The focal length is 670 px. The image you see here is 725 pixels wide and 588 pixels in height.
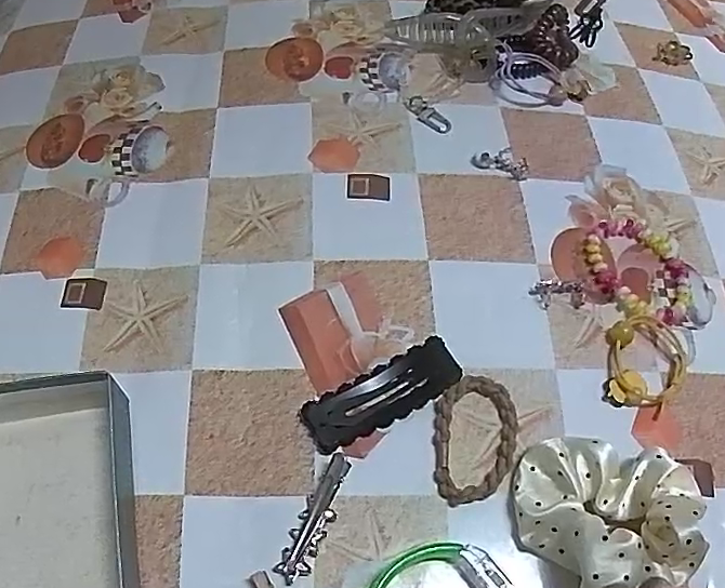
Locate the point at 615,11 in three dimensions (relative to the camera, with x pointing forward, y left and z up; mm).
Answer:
(542, -231, 266)

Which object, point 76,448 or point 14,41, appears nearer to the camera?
point 76,448

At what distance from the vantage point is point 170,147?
1.392ft

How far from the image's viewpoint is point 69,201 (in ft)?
1.304

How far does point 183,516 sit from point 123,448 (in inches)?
1.74

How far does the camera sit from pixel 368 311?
14.30 inches

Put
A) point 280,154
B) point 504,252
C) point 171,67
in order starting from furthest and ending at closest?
point 171,67, point 280,154, point 504,252

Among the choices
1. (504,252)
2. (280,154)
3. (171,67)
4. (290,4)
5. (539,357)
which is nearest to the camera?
(539,357)

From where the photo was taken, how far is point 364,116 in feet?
1.455

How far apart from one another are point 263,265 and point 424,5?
281mm

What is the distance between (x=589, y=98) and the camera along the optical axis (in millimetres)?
470

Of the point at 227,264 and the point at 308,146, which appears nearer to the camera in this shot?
the point at 227,264

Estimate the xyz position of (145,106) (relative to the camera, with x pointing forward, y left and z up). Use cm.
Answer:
(44.6, 14.7, 13.9)

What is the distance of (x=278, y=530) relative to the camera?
30.0 centimetres

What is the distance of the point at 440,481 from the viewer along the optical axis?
0.313 m

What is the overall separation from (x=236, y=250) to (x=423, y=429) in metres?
0.148

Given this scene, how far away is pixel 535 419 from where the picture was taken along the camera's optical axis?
336mm

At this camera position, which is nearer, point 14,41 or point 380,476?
point 380,476

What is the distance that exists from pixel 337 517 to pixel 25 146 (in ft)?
1.093

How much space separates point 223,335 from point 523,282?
0.562ft

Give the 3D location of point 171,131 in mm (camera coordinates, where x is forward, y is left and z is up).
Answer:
(433, 125, 115)

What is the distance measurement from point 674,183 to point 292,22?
0.306 metres

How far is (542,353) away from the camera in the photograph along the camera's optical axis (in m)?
0.356
